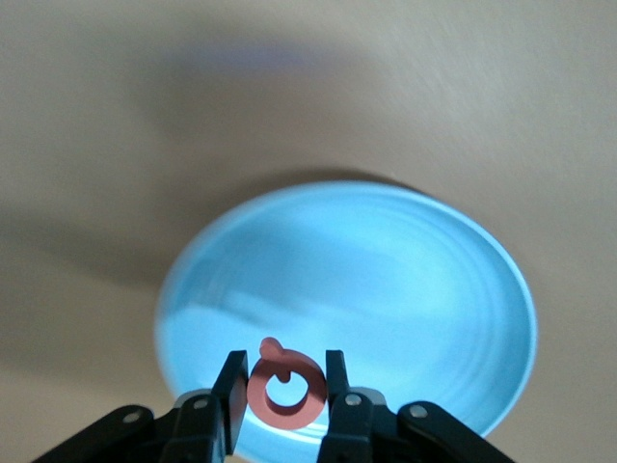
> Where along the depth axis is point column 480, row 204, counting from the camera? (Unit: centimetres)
about 18.2cm
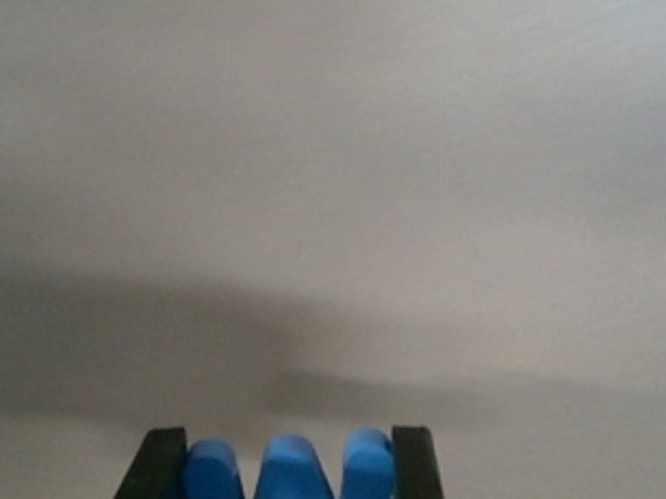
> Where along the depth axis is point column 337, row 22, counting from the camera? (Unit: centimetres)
about 17.1cm
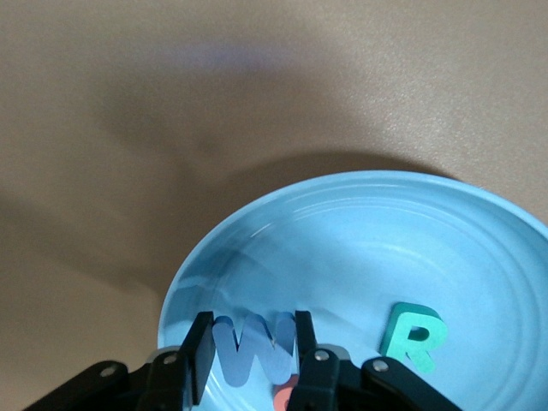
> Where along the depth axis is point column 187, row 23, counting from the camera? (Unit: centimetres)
about 13.2cm
